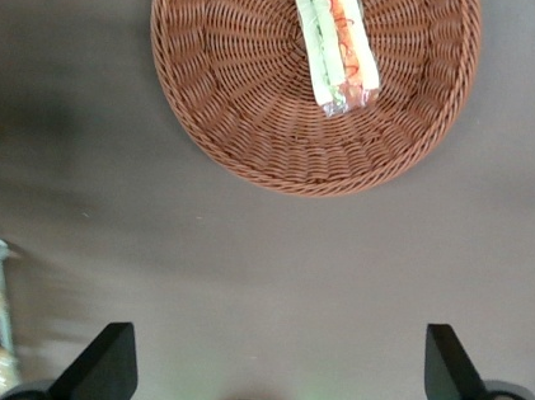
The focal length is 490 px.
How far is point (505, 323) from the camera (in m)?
0.611
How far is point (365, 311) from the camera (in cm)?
61.4
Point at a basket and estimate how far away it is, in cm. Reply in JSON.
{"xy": [223, 103], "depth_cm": 50.7}
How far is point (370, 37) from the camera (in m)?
0.469
